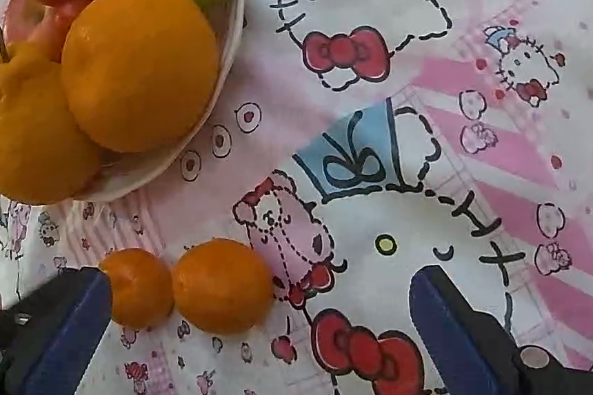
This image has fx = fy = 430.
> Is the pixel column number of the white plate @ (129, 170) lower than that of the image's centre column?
Yes.
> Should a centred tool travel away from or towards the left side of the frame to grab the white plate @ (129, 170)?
Towards.
